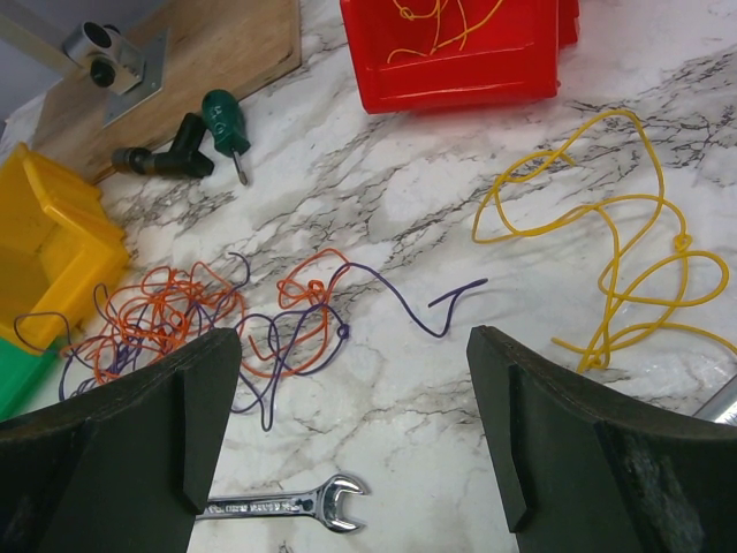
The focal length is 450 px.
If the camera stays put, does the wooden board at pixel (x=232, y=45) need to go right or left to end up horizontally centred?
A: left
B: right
B
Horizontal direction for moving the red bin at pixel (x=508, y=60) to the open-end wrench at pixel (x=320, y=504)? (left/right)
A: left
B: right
A
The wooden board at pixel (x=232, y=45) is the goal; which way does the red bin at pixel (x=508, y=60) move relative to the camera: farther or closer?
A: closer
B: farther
B
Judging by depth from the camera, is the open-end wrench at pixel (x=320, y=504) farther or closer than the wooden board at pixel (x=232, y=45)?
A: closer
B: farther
A
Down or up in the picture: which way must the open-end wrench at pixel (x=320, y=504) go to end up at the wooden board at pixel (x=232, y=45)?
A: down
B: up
B
